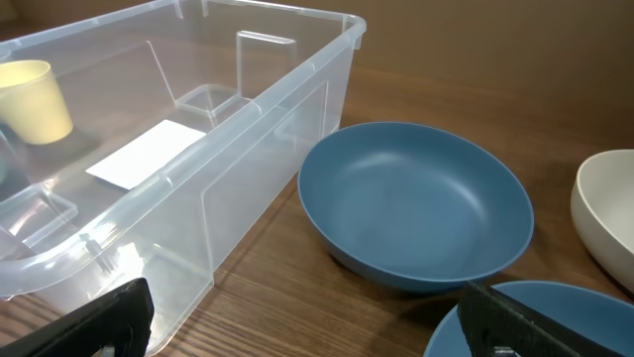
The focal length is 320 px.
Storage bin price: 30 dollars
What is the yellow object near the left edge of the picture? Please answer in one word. Cup
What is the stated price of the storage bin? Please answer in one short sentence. The stated price of the storage bin is 30 dollars.
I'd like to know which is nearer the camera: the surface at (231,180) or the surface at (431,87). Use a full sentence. From the camera's viewpoint, the closer of the surface at (231,180) and the surface at (431,87) is the surface at (231,180).
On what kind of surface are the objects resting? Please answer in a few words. A brown wooden surface
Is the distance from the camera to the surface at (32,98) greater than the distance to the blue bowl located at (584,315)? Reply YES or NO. YES
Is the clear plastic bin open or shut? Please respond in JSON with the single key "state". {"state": "open"}
